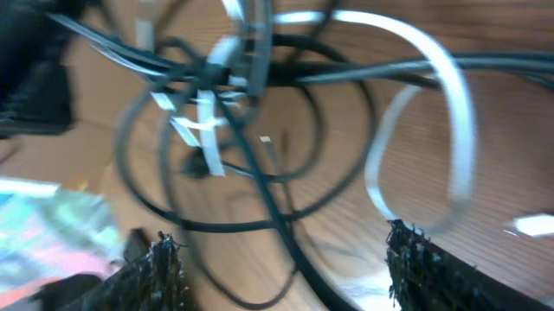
At what distance from the camera does the point at (320, 137) appear? Tell me briefly. -> Approximately 31.8 cm.
what is distance of the point at (535, 124) to the camera
Answer in a sentence. -> It's about 19.2 cm away.
Judge whether the point at (531, 83) lies more than 14 cm away from the camera. -> yep
Depth of the point at (86, 58) from the viewer? Tell me briefly. -> Looks like 72.5 cm.
which one closer to camera, the point at (217, 297) or the point at (322, 147)? Answer in a sentence. -> It looks like the point at (322, 147) is nearer.
What distance separates the point at (421, 52) from the camera? Answer in a sentence. -> I'd say 25.9 cm.
How far does the point at (86, 58) sit from the point at (320, 137)? Answer in a sentence. -> The distance is about 71.5 cm.
